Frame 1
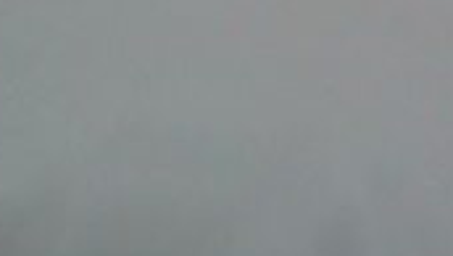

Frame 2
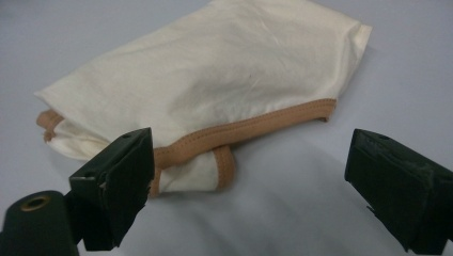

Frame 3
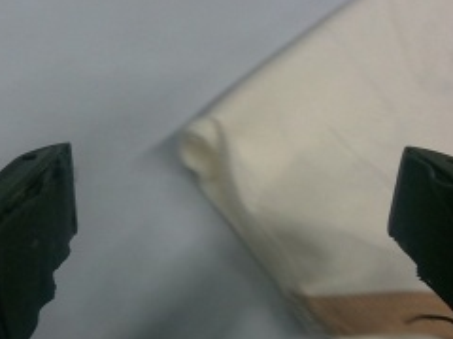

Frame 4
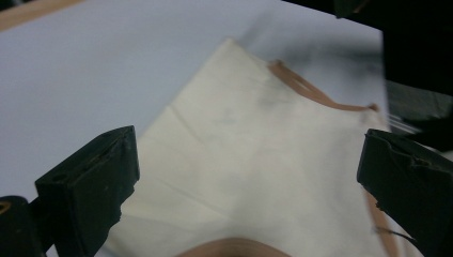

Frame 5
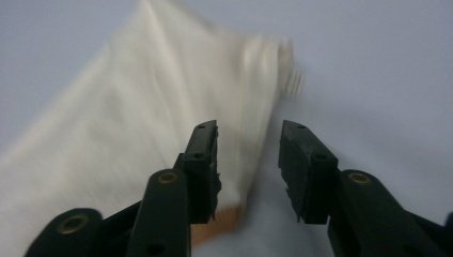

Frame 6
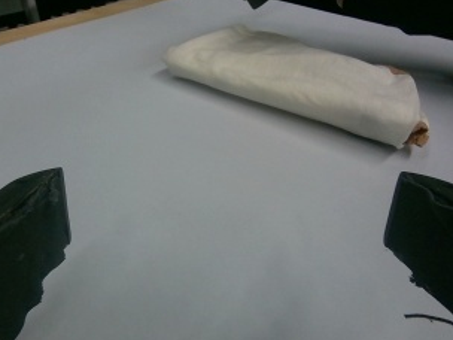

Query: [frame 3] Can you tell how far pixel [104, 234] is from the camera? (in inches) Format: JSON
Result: {"result_in": 4.9}
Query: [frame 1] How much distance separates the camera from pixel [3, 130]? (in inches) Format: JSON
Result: {"result_in": 6.7}
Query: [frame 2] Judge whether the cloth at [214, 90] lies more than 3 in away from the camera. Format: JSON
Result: {"result": true}
